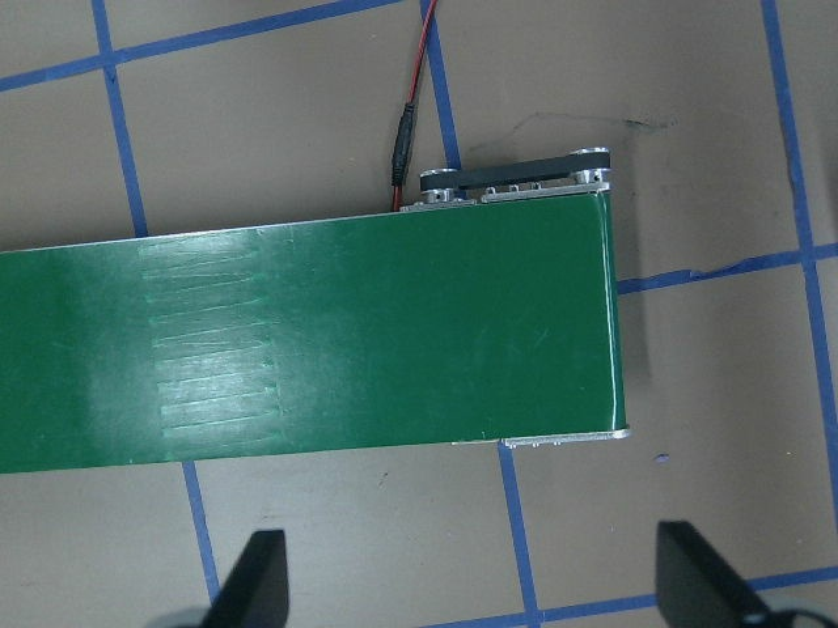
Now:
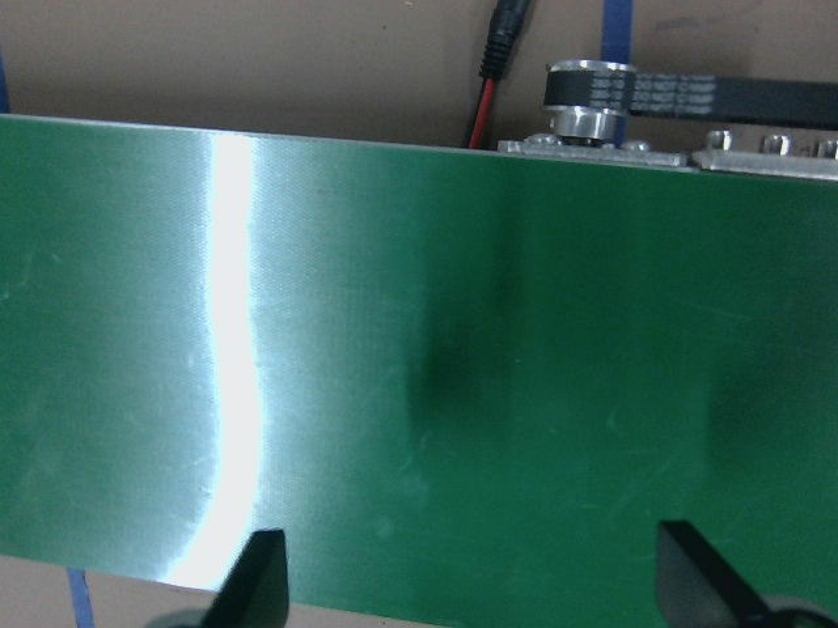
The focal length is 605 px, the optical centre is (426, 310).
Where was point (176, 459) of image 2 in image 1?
[272, 388]
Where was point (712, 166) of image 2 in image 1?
[486, 201]
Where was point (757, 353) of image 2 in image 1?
[528, 276]
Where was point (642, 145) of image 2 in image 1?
[459, 199]
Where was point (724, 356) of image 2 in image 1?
[515, 280]
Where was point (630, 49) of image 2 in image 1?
[460, 161]
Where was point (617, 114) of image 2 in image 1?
[453, 189]
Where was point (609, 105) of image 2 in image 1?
[449, 186]
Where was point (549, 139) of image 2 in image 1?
[421, 203]
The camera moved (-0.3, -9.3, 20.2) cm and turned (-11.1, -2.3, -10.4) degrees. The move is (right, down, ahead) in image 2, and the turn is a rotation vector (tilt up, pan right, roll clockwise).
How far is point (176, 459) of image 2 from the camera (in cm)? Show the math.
In image 1: (272, 388)
Lens distortion: small
Without the rotation = (272, 388) rotated by (11.1, 2.3, 10.4) degrees = (297, 244)
Shift in y = 244 - 459 = -215 px
Pixels from centre = 244 - 310 = -66 px
Depth = (focal length * move down - pixels from centre * move ahead) / shift = (605 * (-9.3) - (-66) * 20.2) / (-215) = (-5626.5 - (-1333.2)) / (-215) = -4293.3 / (-215) = 20.0 cm
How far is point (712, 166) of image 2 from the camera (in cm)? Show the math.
In image 1: (486, 201)
Lens distortion: small
Without the rotation = (486, 201) rotated by (11.1, 2.3, 10.4) degrees = (545, 90)
Shift in x = 545 - 712 = -167 px
Pixels from centre = 545 - 426 = 119 px
Depth = (focal length * move right - pixels from centre * move ahead) / shift = (605 * (-0.3) - 119 * 20.2) / (-167) = (-181.5 - 2403.8) / (-167) = -2585.3 / (-167) = 15.5 cm
